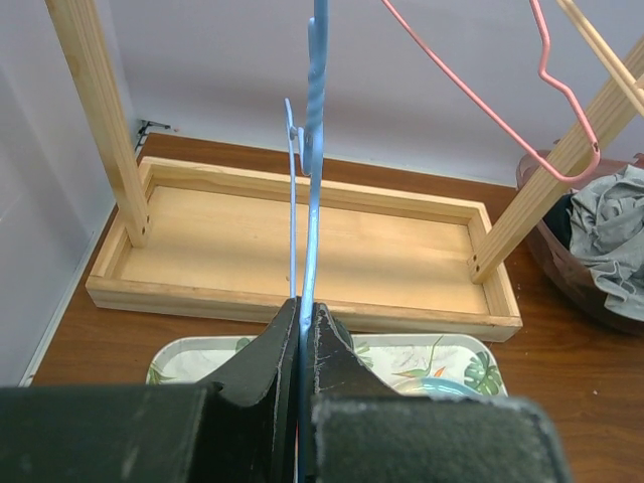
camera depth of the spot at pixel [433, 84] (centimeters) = 68.0
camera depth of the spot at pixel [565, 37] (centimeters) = 61.3
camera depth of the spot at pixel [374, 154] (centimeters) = 79.8
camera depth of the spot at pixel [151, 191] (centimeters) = 61.3
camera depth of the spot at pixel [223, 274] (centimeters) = 55.6
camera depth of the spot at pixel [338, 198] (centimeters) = 65.7
